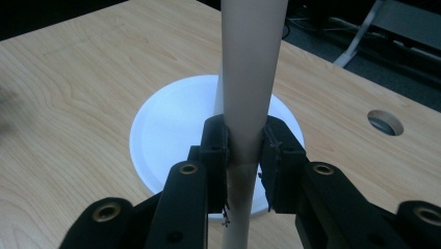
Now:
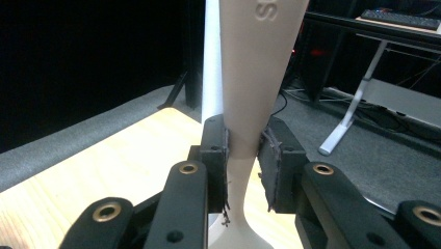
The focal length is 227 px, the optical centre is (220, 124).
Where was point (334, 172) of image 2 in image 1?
on the gripper
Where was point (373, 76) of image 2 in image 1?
out of view
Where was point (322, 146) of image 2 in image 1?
hidden
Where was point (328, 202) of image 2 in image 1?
on the gripper
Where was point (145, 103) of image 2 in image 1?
hidden
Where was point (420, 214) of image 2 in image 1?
on the gripper
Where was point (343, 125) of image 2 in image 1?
[348, 53]
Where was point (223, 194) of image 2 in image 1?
on the gripper
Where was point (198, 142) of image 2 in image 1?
[204, 20]
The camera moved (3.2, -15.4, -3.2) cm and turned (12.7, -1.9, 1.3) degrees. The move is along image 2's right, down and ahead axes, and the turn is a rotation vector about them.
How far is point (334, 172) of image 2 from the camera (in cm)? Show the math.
In image 1: it moves with the camera, so can't triangulate
Estimated depth ~ 6.8 cm
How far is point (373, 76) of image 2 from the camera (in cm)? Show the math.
In image 1: out of view, so can't triangulate
Estimated depth ~ 135.8 cm
